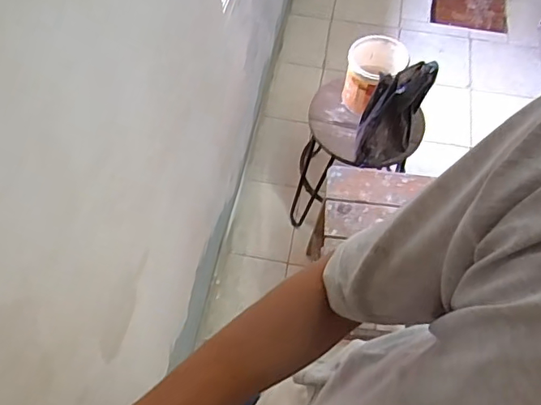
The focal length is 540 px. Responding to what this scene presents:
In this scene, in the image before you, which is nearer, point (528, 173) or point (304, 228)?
point (528, 173)

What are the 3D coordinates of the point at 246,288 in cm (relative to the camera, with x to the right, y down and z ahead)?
(-8.0, 29.3, 182.9)

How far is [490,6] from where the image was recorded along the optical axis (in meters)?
2.563

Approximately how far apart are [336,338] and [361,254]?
0.105 m

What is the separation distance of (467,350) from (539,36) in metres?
2.510

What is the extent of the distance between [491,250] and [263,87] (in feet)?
5.778

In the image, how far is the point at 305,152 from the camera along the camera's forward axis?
6.234 ft

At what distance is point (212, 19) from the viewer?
4.349 ft

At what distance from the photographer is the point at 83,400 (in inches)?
32.75

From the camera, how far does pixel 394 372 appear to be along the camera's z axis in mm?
488

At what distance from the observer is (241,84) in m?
1.641

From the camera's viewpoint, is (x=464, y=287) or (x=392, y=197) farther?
(x=392, y=197)

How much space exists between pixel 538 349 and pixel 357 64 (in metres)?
1.303

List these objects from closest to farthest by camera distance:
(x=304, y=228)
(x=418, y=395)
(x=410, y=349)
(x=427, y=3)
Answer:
(x=418, y=395) → (x=410, y=349) → (x=304, y=228) → (x=427, y=3)

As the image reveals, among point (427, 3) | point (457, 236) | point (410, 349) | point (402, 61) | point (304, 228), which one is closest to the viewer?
point (457, 236)

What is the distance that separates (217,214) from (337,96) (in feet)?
1.584

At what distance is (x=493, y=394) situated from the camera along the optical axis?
275 millimetres

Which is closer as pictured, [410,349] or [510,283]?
[510,283]

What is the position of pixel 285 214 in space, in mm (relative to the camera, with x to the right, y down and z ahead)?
(54, 41, 1885)

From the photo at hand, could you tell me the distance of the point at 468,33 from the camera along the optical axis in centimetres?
235.5

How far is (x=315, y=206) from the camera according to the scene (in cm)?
177.2

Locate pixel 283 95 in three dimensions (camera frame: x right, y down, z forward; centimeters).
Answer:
(4.9, -40.1, 202.3)

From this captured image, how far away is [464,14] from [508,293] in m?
2.582
